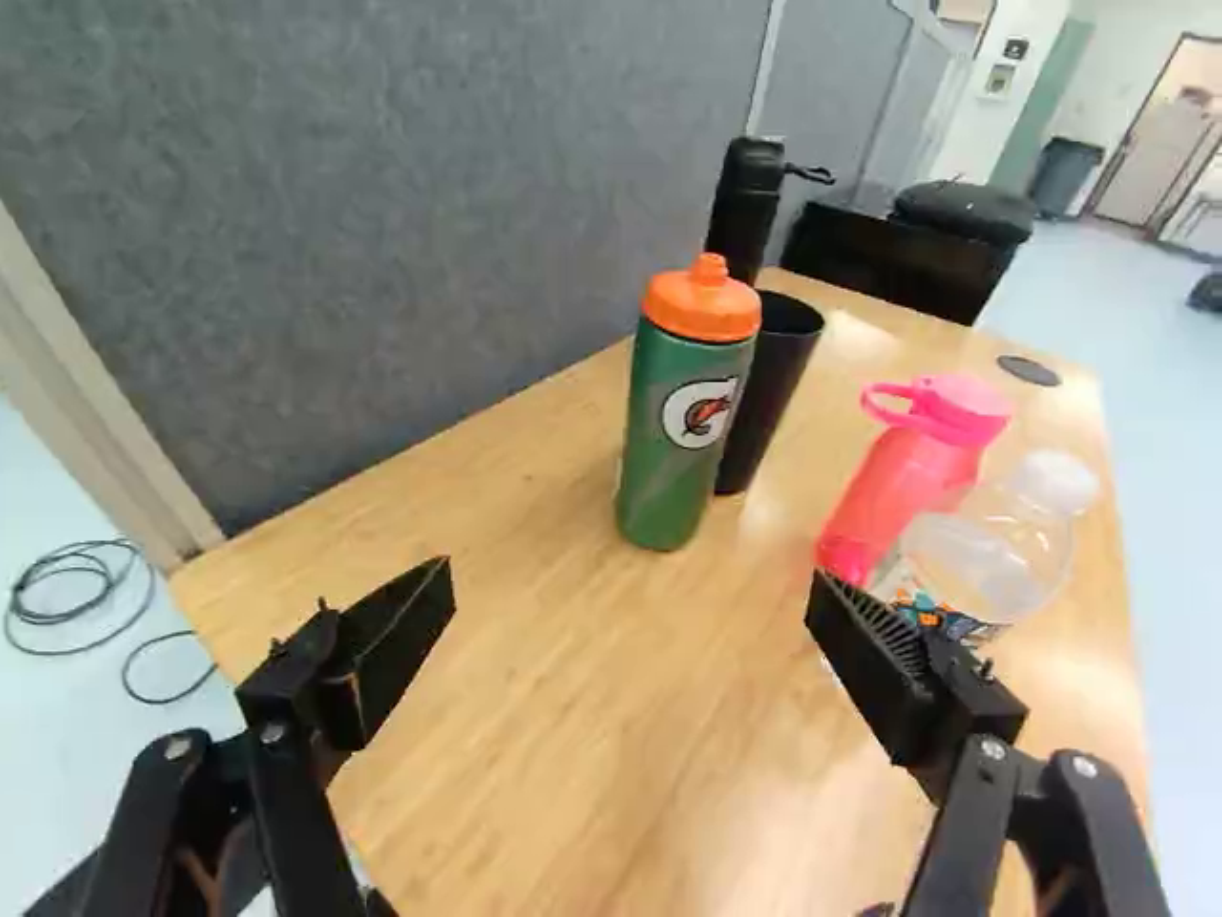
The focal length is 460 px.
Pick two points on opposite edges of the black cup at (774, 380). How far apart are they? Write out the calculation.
Physical size ≈ 16.2 cm
Opposite edges: (751, 480), (794, 298)
Size in pixels = √((794 - 751)² + (480 - 298)²) = 187 px
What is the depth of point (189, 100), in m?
0.237
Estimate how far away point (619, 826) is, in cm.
24.0
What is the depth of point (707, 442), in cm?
30.6
